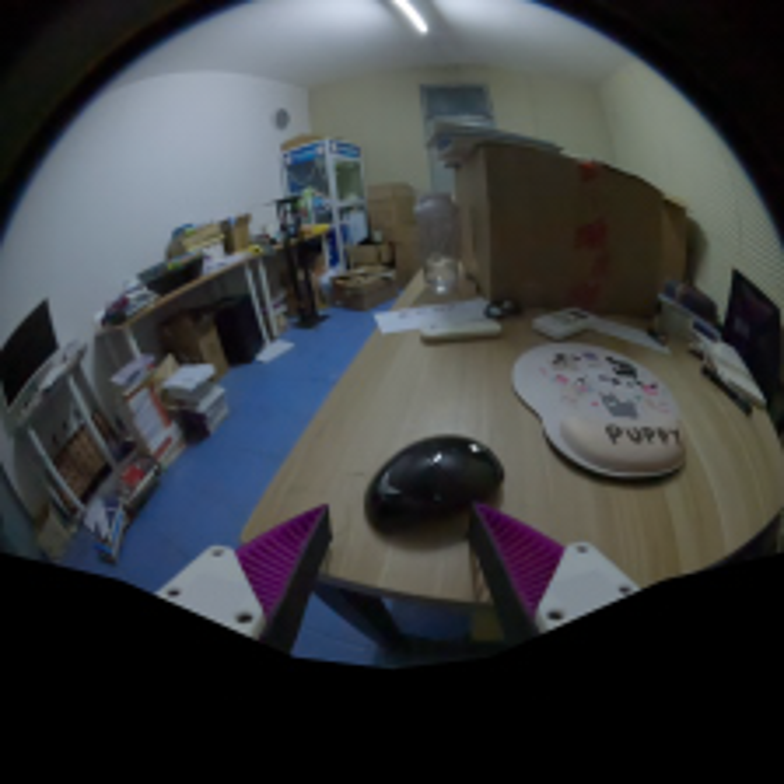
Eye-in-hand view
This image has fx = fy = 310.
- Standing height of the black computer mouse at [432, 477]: 3.0 centimetres
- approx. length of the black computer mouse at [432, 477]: 10.3 centimetres
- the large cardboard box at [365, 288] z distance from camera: 265.3 centimetres
